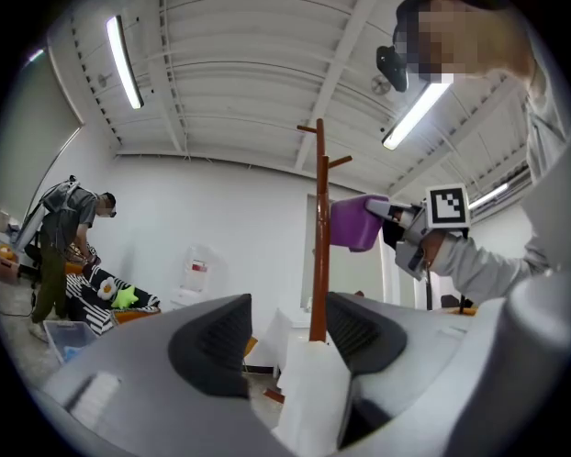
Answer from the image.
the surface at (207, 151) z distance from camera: 1.82 m.
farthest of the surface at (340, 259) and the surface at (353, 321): The surface at (340, 259).
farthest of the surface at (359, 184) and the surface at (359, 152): The surface at (359, 184).
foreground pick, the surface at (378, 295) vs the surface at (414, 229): The surface at (414, 229).
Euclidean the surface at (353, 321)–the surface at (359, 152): 2.23 m.
